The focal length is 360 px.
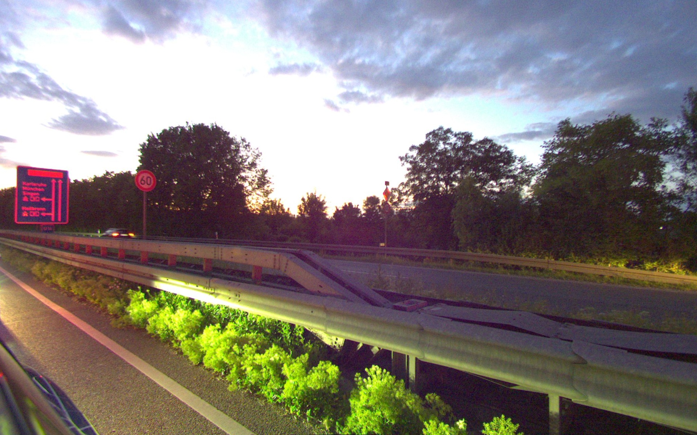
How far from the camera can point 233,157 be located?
38.9m

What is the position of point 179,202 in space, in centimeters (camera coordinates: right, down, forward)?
(-1581, -129, 3507)

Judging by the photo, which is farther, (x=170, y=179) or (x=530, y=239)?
(x=170, y=179)

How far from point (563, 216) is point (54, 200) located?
2855cm

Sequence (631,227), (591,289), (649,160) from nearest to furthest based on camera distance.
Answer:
(591,289) → (649,160) → (631,227)

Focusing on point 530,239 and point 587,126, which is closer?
point 587,126

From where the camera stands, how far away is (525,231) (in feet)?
56.1

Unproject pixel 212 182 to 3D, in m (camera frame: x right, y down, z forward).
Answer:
(-12.24, -3.11, 34.01)

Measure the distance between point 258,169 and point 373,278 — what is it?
99.0 ft

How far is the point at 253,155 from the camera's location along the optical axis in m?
36.7

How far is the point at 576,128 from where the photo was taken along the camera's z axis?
1494cm

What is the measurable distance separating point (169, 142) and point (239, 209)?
1092 cm

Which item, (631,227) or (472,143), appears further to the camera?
(472,143)

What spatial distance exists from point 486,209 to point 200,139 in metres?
26.8

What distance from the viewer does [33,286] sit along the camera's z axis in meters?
8.92

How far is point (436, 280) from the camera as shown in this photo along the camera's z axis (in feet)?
37.2

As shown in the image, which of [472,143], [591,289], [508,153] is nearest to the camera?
[591,289]

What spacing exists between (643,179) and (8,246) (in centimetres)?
2911

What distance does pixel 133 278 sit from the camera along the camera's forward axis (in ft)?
21.1

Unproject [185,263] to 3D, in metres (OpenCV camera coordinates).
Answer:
(-3.08, 0.89, 7.07)

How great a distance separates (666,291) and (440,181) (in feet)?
78.4

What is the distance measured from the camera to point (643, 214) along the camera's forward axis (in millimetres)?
16147

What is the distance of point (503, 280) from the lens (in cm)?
1167
